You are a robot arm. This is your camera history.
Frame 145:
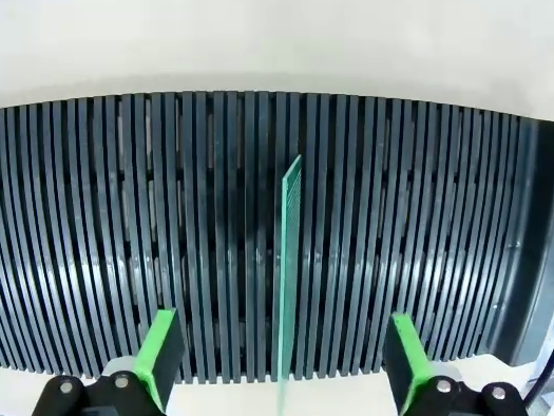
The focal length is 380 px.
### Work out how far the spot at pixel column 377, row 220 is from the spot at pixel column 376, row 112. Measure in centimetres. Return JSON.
{"estimate_cm": 6.0}

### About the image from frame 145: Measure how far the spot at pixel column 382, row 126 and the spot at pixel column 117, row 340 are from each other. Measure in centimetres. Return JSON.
{"estimate_cm": 20.3}

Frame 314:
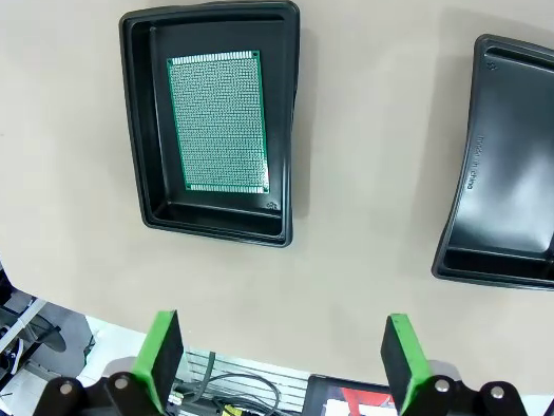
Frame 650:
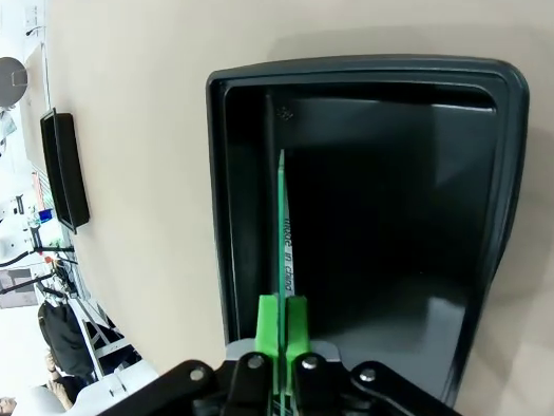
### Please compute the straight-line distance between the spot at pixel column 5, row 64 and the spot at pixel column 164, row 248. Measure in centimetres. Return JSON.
{"estimate_cm": 178.0}

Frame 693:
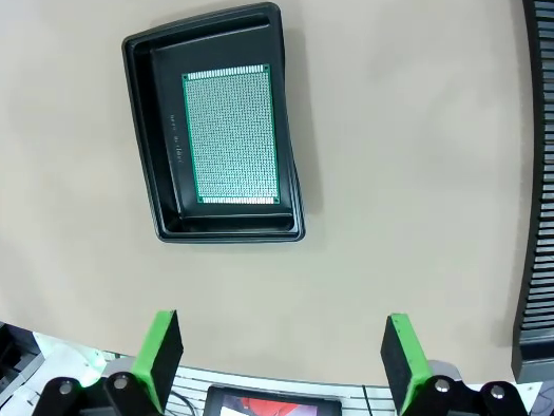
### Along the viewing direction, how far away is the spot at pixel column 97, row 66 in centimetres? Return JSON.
{"estimate_cm": 32.9}

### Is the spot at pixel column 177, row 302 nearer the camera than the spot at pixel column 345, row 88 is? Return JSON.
{"estimate": false}

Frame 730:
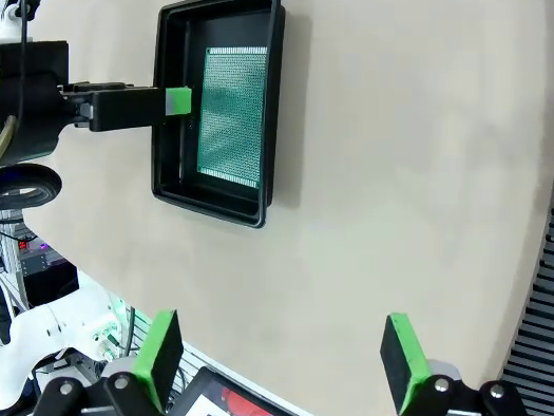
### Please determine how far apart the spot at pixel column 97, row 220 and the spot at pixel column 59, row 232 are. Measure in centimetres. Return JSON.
{"estimate_cm": 17.6}

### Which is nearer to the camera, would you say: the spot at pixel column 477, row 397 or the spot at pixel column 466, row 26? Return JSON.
{"estimate": "spot at pixel column 477, row 397"}

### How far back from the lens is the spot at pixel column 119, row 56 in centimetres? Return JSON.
{"estimate_cm": 41.5}

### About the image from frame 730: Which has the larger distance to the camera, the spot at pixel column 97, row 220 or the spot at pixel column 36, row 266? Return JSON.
{"estimate": "spot at pixel column 36, row 266"}

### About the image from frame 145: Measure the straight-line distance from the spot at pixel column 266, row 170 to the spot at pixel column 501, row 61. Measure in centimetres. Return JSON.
{"estimate_cm": 18.2}

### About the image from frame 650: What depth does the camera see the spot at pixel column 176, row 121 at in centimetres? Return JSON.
{"estimate_cm": 26.2}

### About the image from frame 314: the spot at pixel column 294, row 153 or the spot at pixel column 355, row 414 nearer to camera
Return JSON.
{"estimate": "spot at pixel column 294, row 153"}

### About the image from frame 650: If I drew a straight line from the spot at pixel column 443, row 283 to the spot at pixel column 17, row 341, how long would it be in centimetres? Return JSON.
{"estimate_cm": 333.5}

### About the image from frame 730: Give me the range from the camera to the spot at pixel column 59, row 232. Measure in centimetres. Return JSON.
{"estimate_cm": 61.8}

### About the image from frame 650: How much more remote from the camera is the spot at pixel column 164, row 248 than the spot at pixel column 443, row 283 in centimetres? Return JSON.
{"estimate_cm": 19.4}

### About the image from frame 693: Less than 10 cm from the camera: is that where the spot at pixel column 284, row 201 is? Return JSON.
{"estimate": false}

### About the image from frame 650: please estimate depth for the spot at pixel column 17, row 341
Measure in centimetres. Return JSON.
{"estimate_cm": 242.7}

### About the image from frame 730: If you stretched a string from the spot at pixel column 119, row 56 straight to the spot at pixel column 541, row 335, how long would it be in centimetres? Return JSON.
{"estimate_cm": 50.7}

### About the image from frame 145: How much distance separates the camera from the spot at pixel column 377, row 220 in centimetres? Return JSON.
{"estimate_cm": 20.9}

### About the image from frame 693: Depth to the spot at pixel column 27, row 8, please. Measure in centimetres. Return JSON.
{"estimate_cm": 32.4}

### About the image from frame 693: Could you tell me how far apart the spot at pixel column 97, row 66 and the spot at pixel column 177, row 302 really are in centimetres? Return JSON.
{"estimate_cm": 26.8}

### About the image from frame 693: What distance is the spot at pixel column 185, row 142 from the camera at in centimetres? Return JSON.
{"estimate_cm": 33.4}

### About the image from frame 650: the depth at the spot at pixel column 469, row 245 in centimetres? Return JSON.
{"estimate_cm": 12.8}

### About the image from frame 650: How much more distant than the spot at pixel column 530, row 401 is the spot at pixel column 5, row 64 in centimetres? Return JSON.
{"estimate_cm": 128.6}

